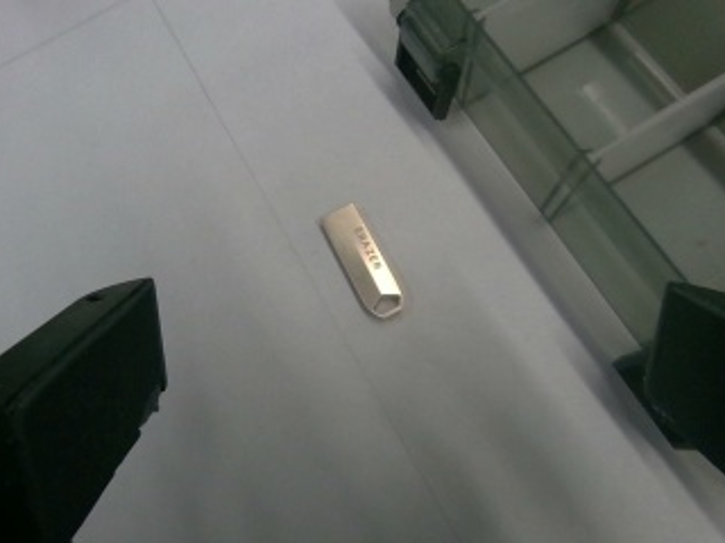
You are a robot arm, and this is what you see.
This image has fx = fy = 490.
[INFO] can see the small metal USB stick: Yes
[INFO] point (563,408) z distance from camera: 14.1 centimeters
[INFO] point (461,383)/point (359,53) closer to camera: Point (461,383)
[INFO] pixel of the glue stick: Not in the image
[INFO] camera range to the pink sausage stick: No pink sausage stick in view
